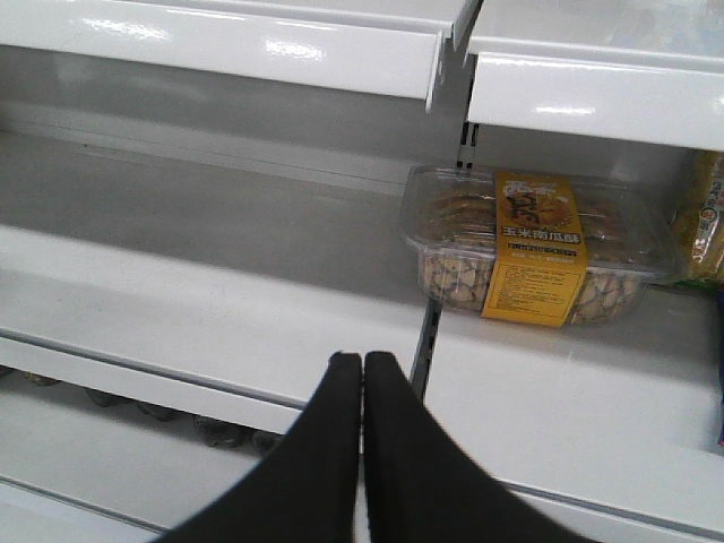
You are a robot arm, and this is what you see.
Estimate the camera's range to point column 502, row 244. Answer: 47.2 cm
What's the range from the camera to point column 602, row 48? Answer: 22.6 cm
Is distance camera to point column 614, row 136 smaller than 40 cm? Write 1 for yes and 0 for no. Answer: 1
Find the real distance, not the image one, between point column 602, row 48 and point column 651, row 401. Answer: 33.6 cm
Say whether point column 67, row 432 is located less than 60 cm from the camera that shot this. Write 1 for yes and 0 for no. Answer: 0
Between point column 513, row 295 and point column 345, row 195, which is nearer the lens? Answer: point column 513, row 295
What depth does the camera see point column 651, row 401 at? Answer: 45.7 cm
